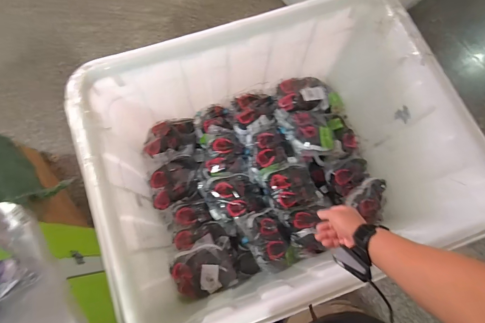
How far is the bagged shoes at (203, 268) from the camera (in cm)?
97.9
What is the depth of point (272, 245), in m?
0.992
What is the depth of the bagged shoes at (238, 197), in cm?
107.7
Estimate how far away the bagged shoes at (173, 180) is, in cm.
108.5
